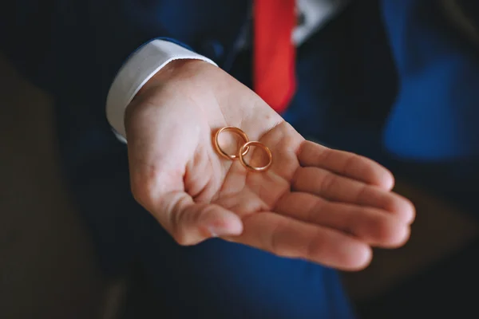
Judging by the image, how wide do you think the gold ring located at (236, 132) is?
roughly 2.2 centimeters
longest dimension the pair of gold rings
3.9 centimeters, roughly.
